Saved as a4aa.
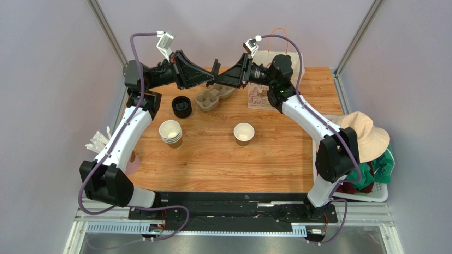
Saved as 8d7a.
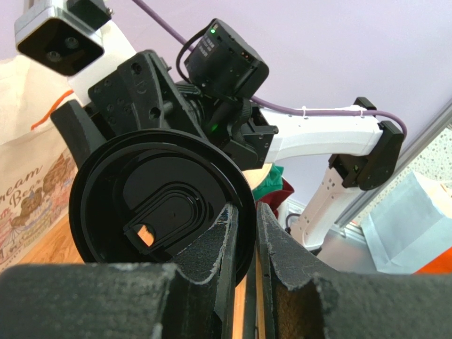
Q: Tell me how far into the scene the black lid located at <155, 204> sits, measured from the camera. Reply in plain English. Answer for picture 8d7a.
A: 15.3 cm.
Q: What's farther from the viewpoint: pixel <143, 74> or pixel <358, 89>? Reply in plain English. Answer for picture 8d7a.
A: Pixel <358, 89> sits farther back.
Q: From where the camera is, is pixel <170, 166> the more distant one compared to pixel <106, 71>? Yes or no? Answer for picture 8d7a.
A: no
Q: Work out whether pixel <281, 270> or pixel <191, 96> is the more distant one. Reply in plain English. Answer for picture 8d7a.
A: Pixel <191, 96>.
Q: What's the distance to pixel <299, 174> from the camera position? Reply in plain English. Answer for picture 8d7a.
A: Approximately 94.8 cm.
